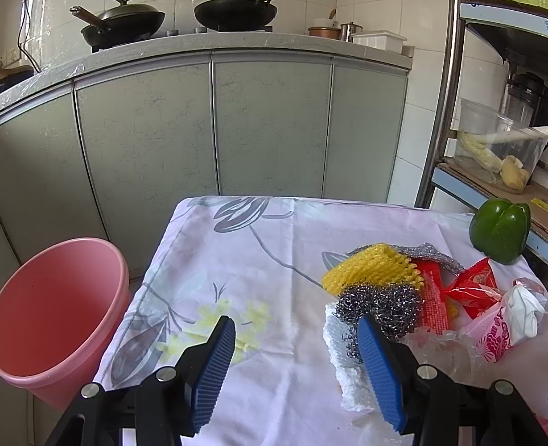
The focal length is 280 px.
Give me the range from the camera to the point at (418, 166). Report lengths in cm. It's roughly 101.4 centimeters from the lens.
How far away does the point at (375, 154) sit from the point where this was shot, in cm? It's 106.2 centimeters away.
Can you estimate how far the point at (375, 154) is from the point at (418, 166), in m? About 0.191 meters, straight-line.
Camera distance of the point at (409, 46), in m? The camera is 0.842 meters from the point at (409, 46).
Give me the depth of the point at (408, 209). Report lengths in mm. Estimated at 365 millimeters.
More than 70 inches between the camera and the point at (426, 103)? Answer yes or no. No
